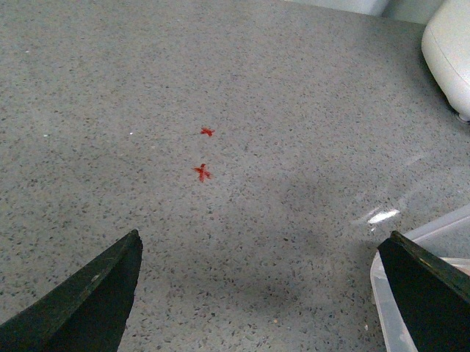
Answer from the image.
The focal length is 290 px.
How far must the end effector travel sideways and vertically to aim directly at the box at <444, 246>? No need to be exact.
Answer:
Lining the jaws up with the box at <444, 246> requires a translation of 167mm to the right and 99mm down.
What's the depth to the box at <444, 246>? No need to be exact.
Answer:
Along the camera's viewing axis, the box at <444, 246> is 242mm out.
